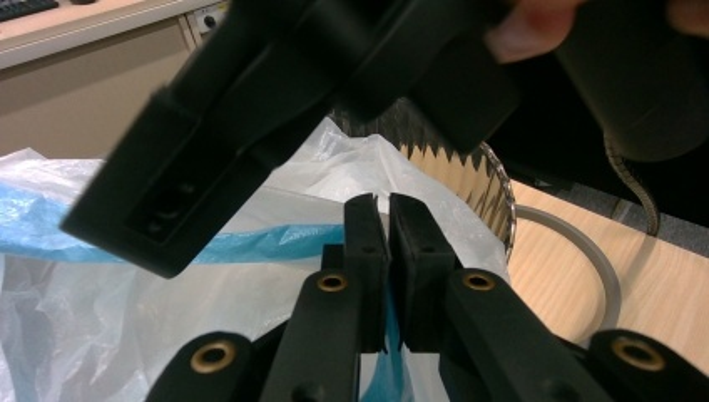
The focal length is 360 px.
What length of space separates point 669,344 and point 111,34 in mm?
1497

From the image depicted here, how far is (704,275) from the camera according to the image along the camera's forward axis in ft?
1.315

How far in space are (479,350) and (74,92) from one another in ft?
4.871

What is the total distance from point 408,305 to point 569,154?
1292 mm

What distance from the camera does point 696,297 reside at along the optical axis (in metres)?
0.383

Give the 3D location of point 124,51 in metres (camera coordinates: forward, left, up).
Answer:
(1.215, 0.771, 0.505)

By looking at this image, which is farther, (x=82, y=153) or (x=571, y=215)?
(x=82, y=153)

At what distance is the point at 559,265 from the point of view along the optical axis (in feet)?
1.397

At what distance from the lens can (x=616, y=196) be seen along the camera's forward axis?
4.076ft

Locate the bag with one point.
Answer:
[153,285]

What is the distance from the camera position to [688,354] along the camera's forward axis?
1.128 feet

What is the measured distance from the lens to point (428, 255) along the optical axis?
0.299 feet

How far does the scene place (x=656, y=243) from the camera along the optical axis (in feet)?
1.425

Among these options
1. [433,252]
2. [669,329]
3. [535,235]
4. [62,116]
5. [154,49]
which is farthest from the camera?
[154,49]

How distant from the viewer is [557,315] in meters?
0.385

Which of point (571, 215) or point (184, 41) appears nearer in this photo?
point (571, 215)

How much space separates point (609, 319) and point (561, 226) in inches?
5.00

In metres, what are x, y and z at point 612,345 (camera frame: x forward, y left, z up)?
(0.069, -0.050, -0.028)
